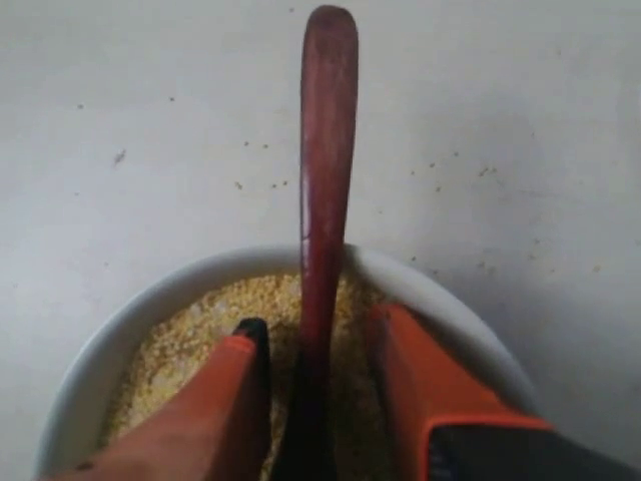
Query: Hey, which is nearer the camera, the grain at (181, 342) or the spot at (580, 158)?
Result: the grain at (181, 342)
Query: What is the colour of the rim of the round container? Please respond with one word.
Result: White
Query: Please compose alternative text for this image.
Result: A robotic gripper holds a slender utensil over a round container of small grains.
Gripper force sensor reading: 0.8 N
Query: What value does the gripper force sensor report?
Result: The gripper force sensor reports 0.8 N.
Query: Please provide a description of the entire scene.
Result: A gripper with reddish-orange and black fingers holds a long, slender, reddish-brown utensil above a round white container of yellowish grains. The container rests on a pale surface on which small grains or crumbs are scattered. The view is directed downward and is slightly blurred.
